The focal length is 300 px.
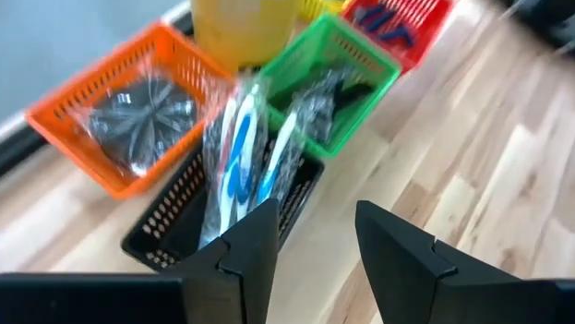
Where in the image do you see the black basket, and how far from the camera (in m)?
(165, 232), 0.282 m

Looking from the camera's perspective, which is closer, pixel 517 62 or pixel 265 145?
pixel 265 145

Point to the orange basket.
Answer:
[64,122]

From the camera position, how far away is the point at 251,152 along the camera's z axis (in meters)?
0.273

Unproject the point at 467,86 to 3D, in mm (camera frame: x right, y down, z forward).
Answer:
(265, -111, 434)

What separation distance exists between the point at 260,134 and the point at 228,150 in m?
0.036

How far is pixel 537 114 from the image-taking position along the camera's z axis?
0.443 meters

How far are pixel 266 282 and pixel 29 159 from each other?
1.061 feet

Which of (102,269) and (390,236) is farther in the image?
(102,269)

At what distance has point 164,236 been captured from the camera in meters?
0.281

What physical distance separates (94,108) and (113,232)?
11.7cm

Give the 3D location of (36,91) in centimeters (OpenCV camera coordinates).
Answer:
(-26.5, -7.4, 31.7)

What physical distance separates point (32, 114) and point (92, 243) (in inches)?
4.78

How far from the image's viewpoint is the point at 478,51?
463 mm

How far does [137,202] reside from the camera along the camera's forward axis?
29.6cm

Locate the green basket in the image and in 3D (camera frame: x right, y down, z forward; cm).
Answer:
(359, 71), at (9.0, -11.3, 37.3)

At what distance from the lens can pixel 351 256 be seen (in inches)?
12.53

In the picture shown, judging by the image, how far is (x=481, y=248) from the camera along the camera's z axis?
1.148 feet

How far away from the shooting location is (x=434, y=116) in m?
0.403

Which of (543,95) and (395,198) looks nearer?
(395,198)
